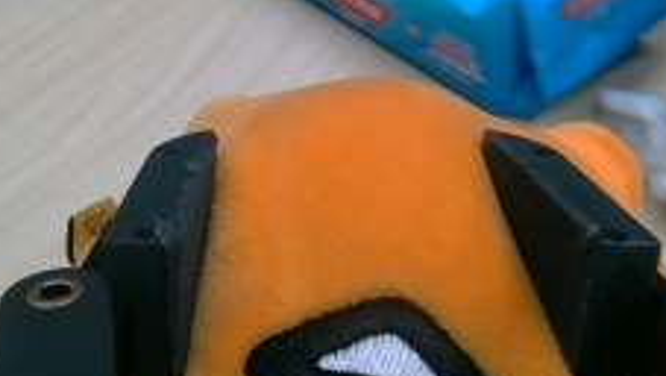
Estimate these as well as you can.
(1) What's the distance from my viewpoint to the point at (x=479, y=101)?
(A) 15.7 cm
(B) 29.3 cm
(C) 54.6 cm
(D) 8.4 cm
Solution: B
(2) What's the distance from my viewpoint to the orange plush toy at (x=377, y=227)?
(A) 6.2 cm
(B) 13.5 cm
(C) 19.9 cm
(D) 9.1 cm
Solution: D
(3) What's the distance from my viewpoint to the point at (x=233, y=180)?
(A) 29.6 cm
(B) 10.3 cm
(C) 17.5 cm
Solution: B
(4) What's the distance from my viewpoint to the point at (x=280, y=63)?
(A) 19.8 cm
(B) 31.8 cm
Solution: B
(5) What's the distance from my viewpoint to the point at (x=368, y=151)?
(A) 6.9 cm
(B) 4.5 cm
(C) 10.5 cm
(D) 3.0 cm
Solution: C
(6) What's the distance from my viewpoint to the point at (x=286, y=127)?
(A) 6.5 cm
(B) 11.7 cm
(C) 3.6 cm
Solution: B
